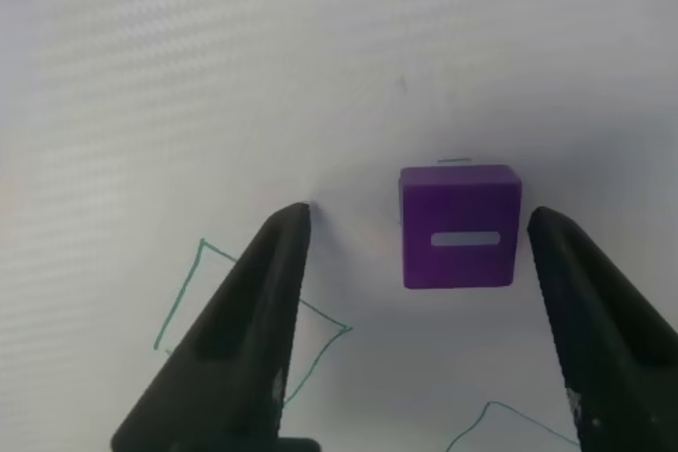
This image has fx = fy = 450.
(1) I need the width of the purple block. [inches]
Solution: The true width of the purple block is 1.1 inches.
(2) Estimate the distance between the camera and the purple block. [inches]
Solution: The z-distance from the camera to the purple block is 4.4 inches.
